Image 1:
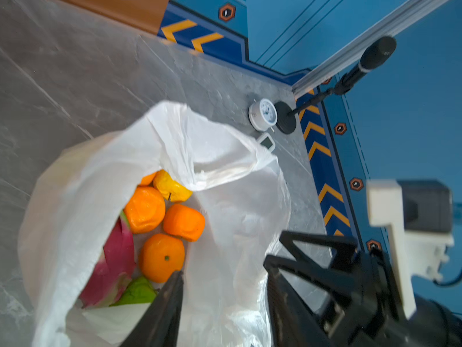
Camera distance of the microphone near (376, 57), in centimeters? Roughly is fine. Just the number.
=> 40
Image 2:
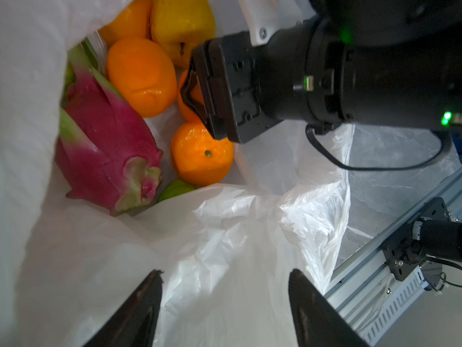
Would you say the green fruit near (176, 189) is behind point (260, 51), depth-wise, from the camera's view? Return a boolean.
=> true
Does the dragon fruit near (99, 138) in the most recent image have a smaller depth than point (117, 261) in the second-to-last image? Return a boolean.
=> true
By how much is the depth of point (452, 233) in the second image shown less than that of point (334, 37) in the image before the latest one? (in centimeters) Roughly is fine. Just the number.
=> 29
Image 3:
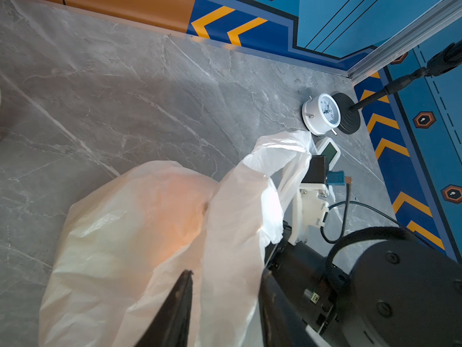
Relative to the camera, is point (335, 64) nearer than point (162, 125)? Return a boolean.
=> false
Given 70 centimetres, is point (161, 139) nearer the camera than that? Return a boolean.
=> true
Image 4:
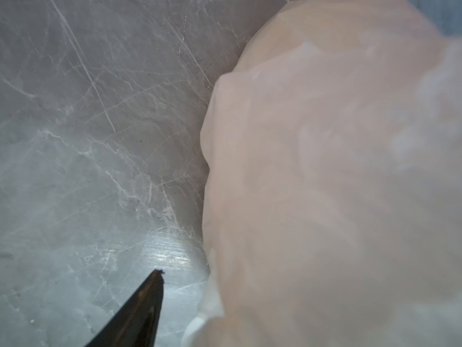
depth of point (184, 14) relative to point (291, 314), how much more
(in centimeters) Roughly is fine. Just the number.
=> 7
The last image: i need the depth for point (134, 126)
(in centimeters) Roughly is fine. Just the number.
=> 18
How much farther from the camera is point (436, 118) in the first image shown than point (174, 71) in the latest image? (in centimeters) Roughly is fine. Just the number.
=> 35
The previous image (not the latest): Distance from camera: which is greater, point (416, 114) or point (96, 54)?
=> point (416, 114)
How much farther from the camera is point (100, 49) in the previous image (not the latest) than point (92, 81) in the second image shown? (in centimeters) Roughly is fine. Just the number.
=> 12
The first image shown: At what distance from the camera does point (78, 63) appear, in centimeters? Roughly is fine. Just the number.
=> 35
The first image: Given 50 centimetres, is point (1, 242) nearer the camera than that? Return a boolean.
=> true
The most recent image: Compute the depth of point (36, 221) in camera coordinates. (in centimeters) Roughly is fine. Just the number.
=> 17
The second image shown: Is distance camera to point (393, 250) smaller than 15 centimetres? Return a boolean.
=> false
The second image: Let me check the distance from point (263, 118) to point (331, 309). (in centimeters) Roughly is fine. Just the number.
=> 12
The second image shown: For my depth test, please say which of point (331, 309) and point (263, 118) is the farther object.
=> point (263, 118)
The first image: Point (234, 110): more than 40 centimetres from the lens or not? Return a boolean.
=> true
